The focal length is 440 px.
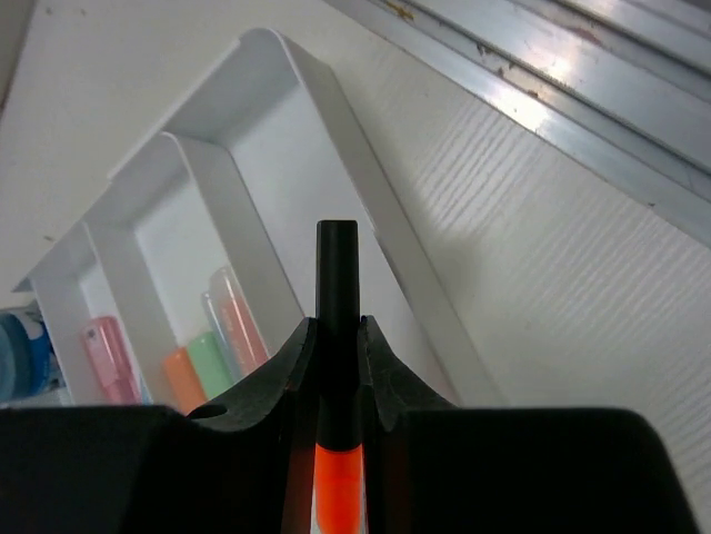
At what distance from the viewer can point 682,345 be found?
0.164m

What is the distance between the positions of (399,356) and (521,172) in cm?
10.0

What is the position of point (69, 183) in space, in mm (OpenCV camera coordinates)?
(-226, -68, 341)

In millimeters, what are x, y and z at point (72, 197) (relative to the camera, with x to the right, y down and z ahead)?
(-223, -57, 340)

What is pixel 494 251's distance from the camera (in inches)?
7.59

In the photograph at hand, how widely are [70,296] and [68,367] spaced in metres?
0.055

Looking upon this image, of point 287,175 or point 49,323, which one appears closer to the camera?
point 287,175

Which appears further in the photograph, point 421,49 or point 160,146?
point 160,146

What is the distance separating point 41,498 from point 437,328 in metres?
0.162

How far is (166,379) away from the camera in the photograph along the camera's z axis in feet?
0.875

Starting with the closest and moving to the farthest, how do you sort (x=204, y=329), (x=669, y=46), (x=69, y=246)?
(x=669, y=46) < (x=204, y=329) < (x=69, y=246)

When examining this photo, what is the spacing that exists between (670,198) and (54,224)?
41.1 centimetres

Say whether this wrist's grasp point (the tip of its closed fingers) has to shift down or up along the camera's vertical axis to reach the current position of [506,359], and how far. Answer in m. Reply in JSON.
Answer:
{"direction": "down", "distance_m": 0.020}

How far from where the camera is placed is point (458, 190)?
7.83 inches

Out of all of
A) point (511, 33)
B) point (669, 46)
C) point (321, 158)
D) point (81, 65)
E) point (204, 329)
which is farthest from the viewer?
point (81, 65)

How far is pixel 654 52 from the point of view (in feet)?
0.546

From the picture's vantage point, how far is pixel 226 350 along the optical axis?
0.783 ft

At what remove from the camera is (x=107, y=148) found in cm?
31.6

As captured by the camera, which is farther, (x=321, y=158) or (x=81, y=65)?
(x=81, y=65)

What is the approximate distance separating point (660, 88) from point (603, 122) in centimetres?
2.2

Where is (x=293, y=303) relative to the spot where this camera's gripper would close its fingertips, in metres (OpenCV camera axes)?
(-0.029, -0.002, 0.088)

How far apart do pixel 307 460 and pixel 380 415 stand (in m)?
0.034

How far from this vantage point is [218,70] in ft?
0.698

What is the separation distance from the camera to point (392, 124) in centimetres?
21.1

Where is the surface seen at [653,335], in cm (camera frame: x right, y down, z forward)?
(11.4, 2.5, 16.8)

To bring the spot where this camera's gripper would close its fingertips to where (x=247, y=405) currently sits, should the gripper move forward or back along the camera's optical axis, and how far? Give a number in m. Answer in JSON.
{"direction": "back", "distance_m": 0.072}

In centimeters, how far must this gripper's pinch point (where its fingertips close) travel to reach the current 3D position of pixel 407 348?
7.1
